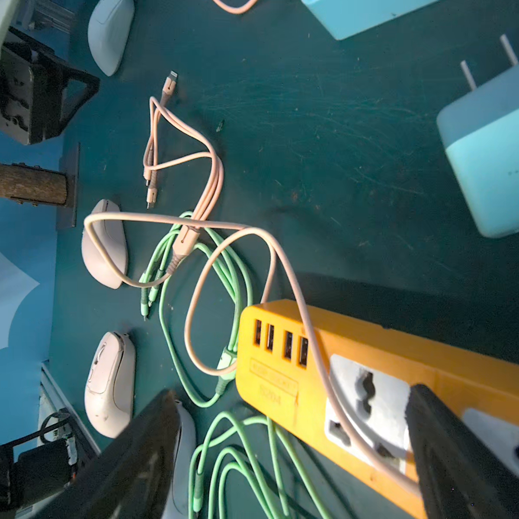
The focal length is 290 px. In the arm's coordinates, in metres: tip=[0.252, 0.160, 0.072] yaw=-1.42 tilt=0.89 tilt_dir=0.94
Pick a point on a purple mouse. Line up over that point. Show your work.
Purple mouse: at (188, 445)
Where the gripper would land: (344, 380)
Gap right in the image ≈ -0.159 m
Gap up in the image ≈ -0.086 m
Image right, in the arm's axes = (cos(yaw), sin(yaw)) = (cos(-1.42), sin(-1.42)) = (0.150, -0.989)
Image up, in the arm's axes = (-sin(yaw), cos(yaw)) = (0.989, 0.150)
Move = gap right × image right + gap up × image up = -0.159 × (0.150, -0.989) + (-0.086) × (0.989, 0.150) = (-0.109, 0.144) m
New position = tip + move = (0.252, 0.160) + (-0.109, 0.144) = (0.143, 0.304) m
Length of the move = √((-0.109)² + 0.144²) = 0.181 m
Already lined up (within 0.02 m)? 0.181 ≥ 0.02, so no
